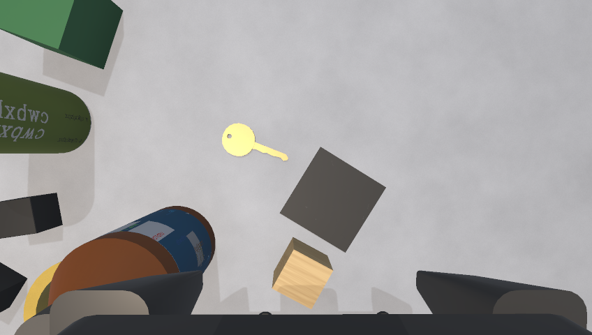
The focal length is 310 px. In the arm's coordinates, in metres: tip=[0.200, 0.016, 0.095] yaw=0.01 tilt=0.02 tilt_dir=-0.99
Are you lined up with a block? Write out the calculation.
Block: pixel (301, 273)
Where the gripper would land: (300, 223)
Error right in the picture ≈ 0.001 m
Error up in the picture ≈ -0.031 m
Picture right, in the arm's axes = (cos(yaw), sin(yaw)) = (cos(0.01), sin(0.01)) = (1.000, 0.010)
Picture up, in the arm's axes = (-sin(yaw), cos(yaw)) = (-0.010, 1.000)
Move = error right · picture right + error up · picture up = 0.001 · (1.000, 0.010) + (-0.031) · (-0.010, 1.000) = (0.001, -0.031) m
Target = tip + move = (0.200, 0.016) + (0.001, -0.031) = (0.201, -0.015) m
Distance to move = √(0.001² + (-0.031)²) = 0.031 m
Lined up (within 0.02 m)? 0.031 ≥ 0.02, so no
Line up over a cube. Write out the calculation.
Cube: pixel (65, 26)
Where the gripper would land: (300, 223)
Error right in the picture ≈ -0.163 m
Error up in the picture ≈ 0.146 m
Picture right, in the arm's axes = (cos(yaw), sin(yaw)) = (cos(0.01), sin(0.01)) = (1.000, 0.010)
Picture up, in the arm's axes = (-sin(yaw), cos(yaw)) = (-0.010, 1.000)
Move = error right · picture right + error up · picture up = -0.163 · (1.000, 0.010) + 0.146 · (-0.010, 1.000) = (-0.164, 0.144) m
Target = tip + move = (0.200, 0.016) + (-0.164, 0.144) = (0.036, 0.160) m
Distance to move = √((-0.164)² + 0.144²) = 0.218 m
Lined up before the move (within 0.02 m)? 0.218 ≥ 0.02, so no
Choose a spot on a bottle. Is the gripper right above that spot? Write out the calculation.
Bottle: pixel (132, 256)
Where the gripper would land: (300, 223)
Error right in the picture ≈ -0.093 m
Error up in the picture ≈ 0.007 m (as if seen from straight overhead; perspective puts the point's pixel below the landing spot)
Picture right, in the arm's axes = (cos(yaw), sin(yaw)) = (cos(0.01), sin(0.01)) = (1.000, 0.010)
Picture up, in the arm's axes = (-sin(yaw), cos(yaw)) = (-0.010, 1.000)
Move = error right · picture right + error up · picture up = -0.093 · (1.000, 0.010) + 0.007 · (-0.010, 1.000) = (-0.093, 0.006) m
Target = tip + move = (0.200, 0.016) + (-0.093, 0.006) = (0.107, 0.022) m
Distance to move = √((-0.093)² + 0.006²) = 0.093 m
Lined up (within 0.02 m)? 0.093 ≥ 0.02, so no
